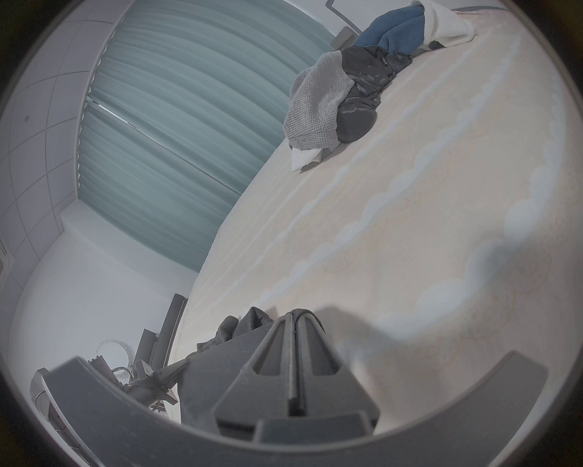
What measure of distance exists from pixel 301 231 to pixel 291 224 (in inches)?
1.33

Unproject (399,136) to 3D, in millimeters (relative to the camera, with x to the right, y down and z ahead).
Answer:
(104, -93, 118)

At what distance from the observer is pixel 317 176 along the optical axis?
0.217 m

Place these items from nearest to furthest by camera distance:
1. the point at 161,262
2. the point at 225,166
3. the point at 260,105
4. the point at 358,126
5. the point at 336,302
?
1. the point at 336,302
2. the point at 358,126
3. the point at 260,105
4. the point at 225,166
5. the point at 161,262

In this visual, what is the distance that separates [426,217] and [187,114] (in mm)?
1698

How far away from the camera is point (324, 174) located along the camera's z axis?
8.00 inches

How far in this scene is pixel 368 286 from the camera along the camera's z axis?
0.086 m

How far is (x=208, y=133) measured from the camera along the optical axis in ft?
3.744

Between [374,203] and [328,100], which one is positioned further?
[328,100]

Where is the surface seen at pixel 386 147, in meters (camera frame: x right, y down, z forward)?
(0.093, -0.084, 0.127)

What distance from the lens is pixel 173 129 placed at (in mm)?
1054

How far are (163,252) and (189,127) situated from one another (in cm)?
181.9

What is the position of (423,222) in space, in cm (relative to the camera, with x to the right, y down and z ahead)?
(7.6, -0.7, 7.4)

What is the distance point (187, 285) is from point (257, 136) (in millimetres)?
2237

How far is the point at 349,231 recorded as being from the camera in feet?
0.394

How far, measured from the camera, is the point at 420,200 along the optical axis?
0.080 meters

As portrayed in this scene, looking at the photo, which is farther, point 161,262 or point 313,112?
point 161,262

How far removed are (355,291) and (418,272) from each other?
0.038 meters

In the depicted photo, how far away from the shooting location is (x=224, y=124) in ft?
3.674

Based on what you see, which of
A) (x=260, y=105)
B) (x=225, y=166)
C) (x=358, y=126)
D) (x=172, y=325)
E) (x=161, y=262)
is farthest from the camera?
(x=161, y=262)

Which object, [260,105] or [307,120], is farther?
[260,105]

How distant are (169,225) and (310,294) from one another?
2.208m

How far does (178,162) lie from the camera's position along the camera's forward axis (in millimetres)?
1254
